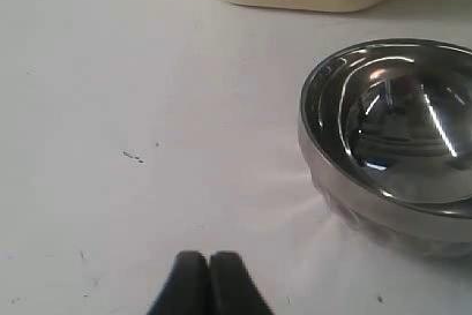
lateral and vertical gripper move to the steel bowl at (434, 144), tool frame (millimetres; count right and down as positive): [111, 26]
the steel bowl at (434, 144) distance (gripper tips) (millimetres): 193
